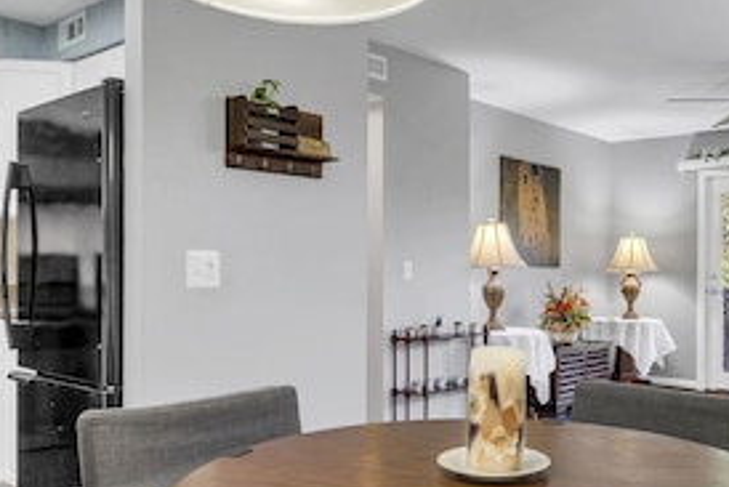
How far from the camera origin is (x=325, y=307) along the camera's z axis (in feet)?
10.1

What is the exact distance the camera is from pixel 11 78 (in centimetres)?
410

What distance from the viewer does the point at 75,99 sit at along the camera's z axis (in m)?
2.90

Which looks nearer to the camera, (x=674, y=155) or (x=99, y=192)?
(x=99, y=192)

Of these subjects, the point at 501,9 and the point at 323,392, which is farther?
the point at 501,9

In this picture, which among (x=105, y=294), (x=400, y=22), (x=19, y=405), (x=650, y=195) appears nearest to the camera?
(x=105, y=294)

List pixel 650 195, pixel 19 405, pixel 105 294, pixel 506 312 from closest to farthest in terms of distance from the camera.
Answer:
1. pixel 105 294
2. pixel 19 405
3. pixel 506 312
4. pixel 650 195

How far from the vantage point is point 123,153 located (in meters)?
2.70

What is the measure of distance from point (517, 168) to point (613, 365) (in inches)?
70.5

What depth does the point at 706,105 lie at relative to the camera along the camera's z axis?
569 centimetres

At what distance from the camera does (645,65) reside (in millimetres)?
4766

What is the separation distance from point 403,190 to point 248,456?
3410 millimetres

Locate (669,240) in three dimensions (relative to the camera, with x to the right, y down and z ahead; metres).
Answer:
(2.76, -0.02, 6.96)

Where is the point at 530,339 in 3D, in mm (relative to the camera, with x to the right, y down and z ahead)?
(1100, 627, 5150)

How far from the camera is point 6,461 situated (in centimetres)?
389

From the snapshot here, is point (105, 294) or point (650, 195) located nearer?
point (105, 294)

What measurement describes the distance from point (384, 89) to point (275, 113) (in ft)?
6.48

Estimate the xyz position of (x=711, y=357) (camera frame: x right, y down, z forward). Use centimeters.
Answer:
(302, 99, 662)

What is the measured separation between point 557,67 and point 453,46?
0.75 meters

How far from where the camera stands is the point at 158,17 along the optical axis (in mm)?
2651

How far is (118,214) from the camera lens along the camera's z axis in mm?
2700

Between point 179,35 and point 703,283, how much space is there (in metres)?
5.42

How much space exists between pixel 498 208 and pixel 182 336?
3643 mm
